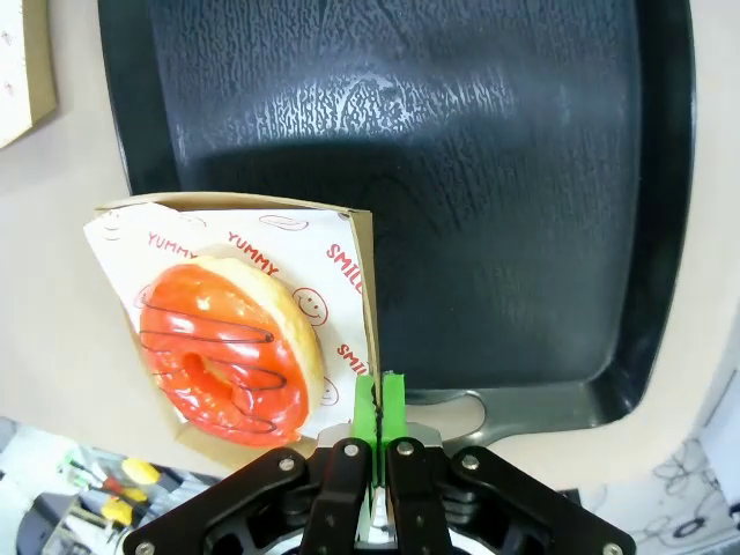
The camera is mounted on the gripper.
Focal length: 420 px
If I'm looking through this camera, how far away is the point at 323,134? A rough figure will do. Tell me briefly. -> About 194 millimetres from the camera.
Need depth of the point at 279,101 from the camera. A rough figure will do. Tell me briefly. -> I'd say 188 millimetres.
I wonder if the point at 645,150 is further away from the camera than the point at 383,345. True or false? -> false
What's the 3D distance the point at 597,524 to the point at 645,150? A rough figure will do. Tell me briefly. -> Just about 180 millimetres.
